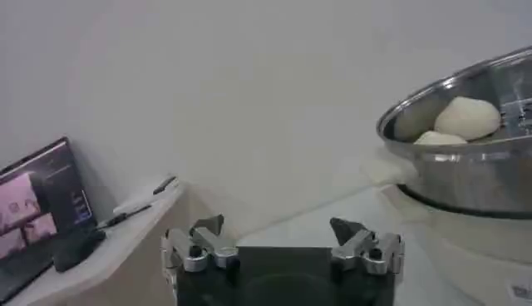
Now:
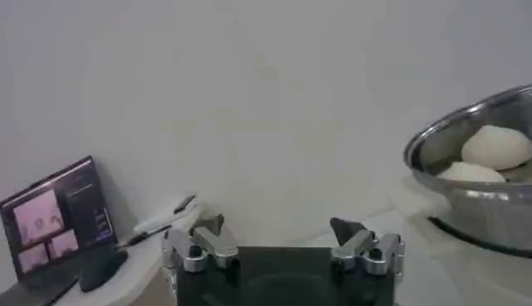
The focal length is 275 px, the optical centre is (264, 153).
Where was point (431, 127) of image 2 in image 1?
[405, 101]
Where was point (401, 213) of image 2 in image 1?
[372, 181]
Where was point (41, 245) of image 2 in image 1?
[18, 230]
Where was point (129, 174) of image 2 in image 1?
[106, 155]
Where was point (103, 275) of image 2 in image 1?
[79, 255]
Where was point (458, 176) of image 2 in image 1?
[427, 142]
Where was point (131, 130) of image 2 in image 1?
[107, 109]
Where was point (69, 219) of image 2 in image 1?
[45, 203]
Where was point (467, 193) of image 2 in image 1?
[435, 158]
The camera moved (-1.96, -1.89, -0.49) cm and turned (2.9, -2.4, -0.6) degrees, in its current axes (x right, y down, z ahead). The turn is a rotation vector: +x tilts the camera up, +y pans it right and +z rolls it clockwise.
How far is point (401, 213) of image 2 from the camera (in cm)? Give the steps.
In image 1: (372, 181)
Lens distortion: small
Corrected for the turn = (372, 181) rotated by (-2.9, 2.4, 0.6) degrees = (386, 197)
Shift in y = 197 - 213 = -16 px
Pixels from centre = 197 - 153 = 44 px
Depth = (focal length * move down - pixels from centre * move ahead) / shift = (275 * (-1.89) - 44 * (-0.49)) / (-16) = (-519.75 - (-21.56)) / (-16) = -498.19 / (-16) = 31.1 cm
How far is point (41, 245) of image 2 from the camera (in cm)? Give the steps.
In image 1: (18, 230)
Lens distortion: small
Corrected for the turn = (18, 230) rotated by (-2.9, 2.4, 0.6) degrees = (34, 240)
Shift in x = 34 - 41 = -7 px, too small to triangulate
Estimated depth ≈ 81.3 cm
